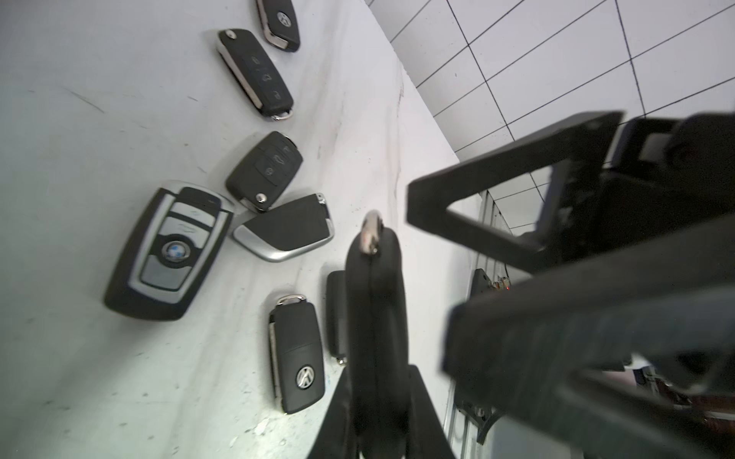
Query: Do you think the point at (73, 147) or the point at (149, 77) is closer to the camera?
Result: the point at (73, 147)
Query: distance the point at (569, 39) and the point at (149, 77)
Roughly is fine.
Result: 19 inches
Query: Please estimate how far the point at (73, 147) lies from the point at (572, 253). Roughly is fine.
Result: 10 inches
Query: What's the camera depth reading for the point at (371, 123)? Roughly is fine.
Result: 13 inches
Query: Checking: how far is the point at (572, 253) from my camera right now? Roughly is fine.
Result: 4 inches
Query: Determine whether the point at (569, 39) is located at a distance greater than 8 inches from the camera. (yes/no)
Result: yes
